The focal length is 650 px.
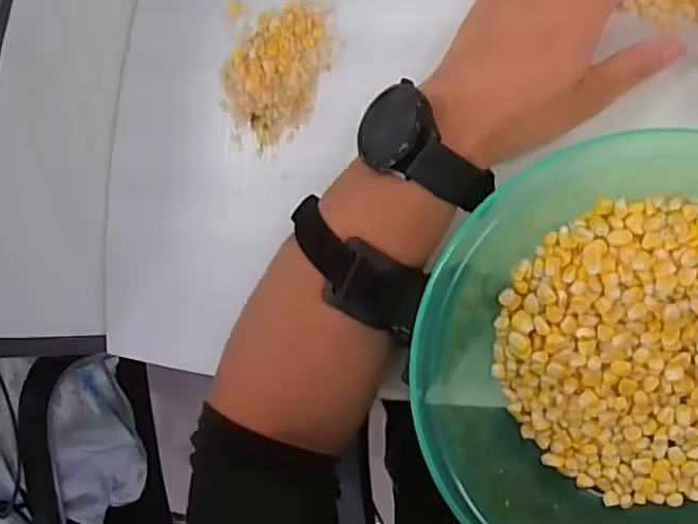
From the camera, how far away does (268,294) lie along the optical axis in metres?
0.36

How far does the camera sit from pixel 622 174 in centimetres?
29.9

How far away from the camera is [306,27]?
0.41 m

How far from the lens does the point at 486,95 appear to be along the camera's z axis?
1.024ft

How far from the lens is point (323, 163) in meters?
0.42

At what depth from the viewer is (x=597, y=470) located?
330 mm

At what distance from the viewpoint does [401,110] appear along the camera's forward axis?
1.027 feet

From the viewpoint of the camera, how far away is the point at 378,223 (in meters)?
0.33

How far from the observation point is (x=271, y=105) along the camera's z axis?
0.42 m
